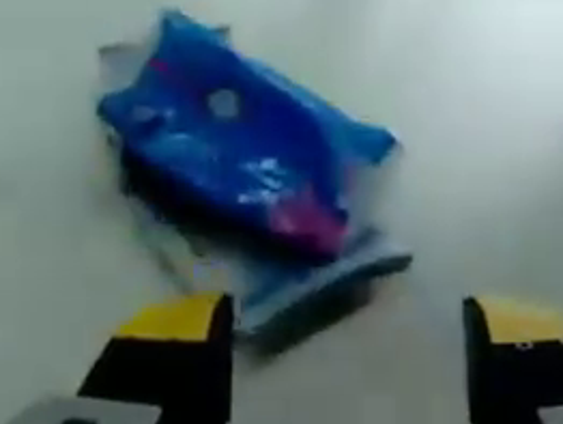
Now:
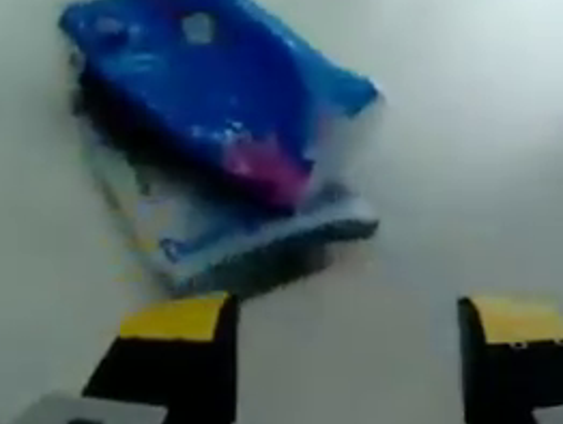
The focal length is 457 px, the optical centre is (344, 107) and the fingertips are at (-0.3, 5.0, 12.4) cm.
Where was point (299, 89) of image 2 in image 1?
[325, 147]
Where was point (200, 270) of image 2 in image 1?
[264, 319]
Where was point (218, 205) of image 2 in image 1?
[265, 262]
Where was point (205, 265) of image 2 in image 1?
[267, 315]
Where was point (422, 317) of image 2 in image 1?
[445, 338]
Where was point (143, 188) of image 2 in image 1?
[197, 254]
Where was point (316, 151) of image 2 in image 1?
[348, 201]
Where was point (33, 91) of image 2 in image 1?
[75, 174]
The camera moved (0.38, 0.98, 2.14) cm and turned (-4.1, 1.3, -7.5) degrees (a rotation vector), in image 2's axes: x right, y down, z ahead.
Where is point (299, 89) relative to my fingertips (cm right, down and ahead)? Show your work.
Same point in image 1: (325, 147)
Lens distortion: small
Without the rotation = (325, 147) rotated by (4.1, -1.3, 7.5) degrees = (312, 111)
Shift in y = 111 − 89 = 22 px
Pixels from centre = 111 − 107 = 4 px
Depth = (focal length × move down − pixels from centre × move ahead) / shift = (457 × 0.98 − 4 × 2.14) / 22 = (447.86 − 8.56) / 22 = 439.3 / 22 = 20.0 cm
Right of the camera = (x − centre x) × depth / focal length = (299 − 344) × 20.0 / 457 = -2.0 cm
Down from the camera = (y − centre y) × depth / focal length = (89 − 107) × 20.0 / 457 = -0.8 cm
From the fingertips = (right, down, depth) − fingertips = (-2.0, -0.8, 20.0) − (-0.3, 5.0, 12.4) = (-1.7, -5.8, 7.6) cm
Between the fingers? no
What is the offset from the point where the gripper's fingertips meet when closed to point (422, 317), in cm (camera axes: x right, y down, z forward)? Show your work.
Same point in image 1: (445, 338)
Lens distortion: too large to triangulate
Estimated depth ≈ 20.6 cm
Right of the camera ≈ 3.8 cm
Down from the camera ≈ 10.3 cm
From the fingertips = (right, down, depth) − fingertips = (3.8, 10.3, 20.6) − (-0.3, 5.0, 12.4) = (4.1, 5.3, 8.2) cm
Between the fingers? no
